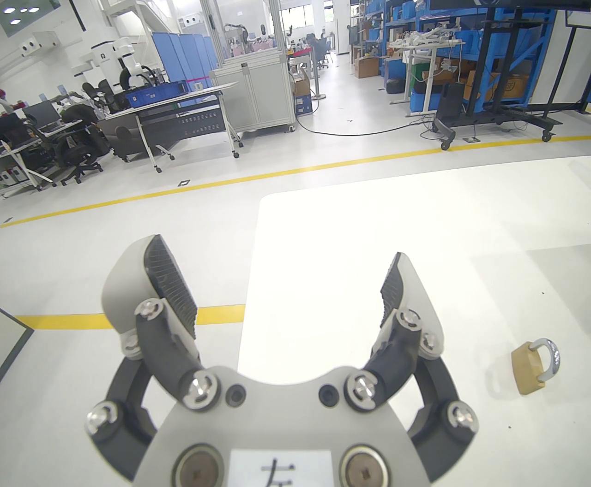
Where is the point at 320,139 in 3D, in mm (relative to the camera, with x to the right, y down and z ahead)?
(407, -1308, 2736)

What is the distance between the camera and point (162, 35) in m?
4.420

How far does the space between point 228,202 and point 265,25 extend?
2.404 m

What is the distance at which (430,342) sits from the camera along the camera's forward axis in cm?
8.1

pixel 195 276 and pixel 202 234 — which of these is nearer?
pixel 195 276

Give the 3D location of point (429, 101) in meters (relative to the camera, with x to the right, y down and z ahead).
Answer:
(1.829, -1.837, 2.729)

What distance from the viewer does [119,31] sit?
426.5 cm

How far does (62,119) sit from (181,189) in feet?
11.138

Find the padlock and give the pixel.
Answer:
(535, 366)

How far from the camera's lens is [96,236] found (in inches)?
79.56

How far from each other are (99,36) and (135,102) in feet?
11.857

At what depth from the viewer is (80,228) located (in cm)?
218.0

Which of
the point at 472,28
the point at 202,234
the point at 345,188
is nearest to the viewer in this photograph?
the point at 345,188

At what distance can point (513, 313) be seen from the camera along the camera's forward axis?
25.4cm

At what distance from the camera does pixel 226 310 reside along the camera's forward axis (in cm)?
120.4

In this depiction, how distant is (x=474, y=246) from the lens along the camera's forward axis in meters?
0.330

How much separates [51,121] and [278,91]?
400.9 centimetres

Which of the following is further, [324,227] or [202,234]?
[202,234]
